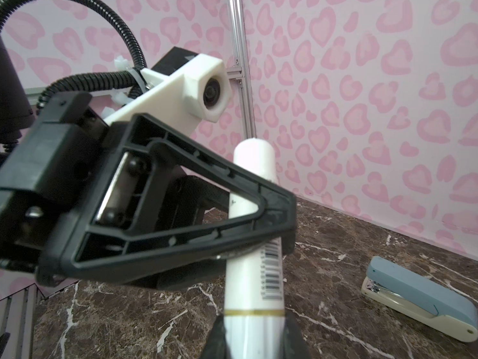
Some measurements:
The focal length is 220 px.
[request] Pushing the blue stapler from its left side in the image, would it travel toward the middle or the edge of the photo?
[reply] The edge.
[request] Would pushing the blue stapler toward the gripper mean moving it rightward in the camera's view?
[reply] No.
